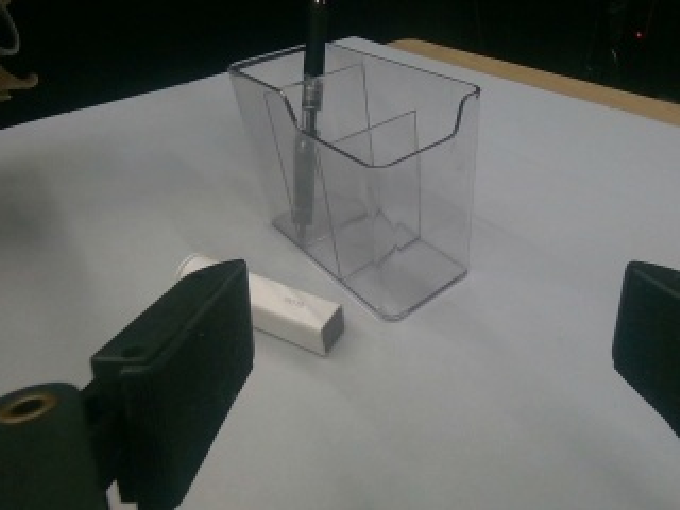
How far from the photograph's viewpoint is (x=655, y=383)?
7.6 centimetres

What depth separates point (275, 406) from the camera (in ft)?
0.652

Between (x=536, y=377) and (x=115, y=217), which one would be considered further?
(x=115, y=217)

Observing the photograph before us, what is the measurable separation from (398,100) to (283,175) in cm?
7.1

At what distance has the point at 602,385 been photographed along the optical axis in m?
0.183

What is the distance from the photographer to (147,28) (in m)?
0.901

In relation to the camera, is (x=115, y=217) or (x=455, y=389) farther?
(x=115, y=217)

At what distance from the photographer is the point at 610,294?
222 mm

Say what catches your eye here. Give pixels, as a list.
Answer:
- dark pen (307, 128)

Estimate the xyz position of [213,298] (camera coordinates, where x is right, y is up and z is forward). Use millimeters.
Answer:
(-19, -6, 71)

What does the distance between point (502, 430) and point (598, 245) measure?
0.136m

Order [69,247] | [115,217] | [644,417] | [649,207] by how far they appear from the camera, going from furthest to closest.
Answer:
1. [115,217]
2. [69,247]
3. [649,207]
4. [644,417]

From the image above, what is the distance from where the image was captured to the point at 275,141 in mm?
236

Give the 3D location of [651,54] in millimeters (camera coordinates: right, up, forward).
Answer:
(1191, 770, 1652)

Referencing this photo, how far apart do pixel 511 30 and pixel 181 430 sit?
1715mm

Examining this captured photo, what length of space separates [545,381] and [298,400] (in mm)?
106

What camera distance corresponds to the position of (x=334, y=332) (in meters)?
0.217

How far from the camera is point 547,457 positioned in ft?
0.538
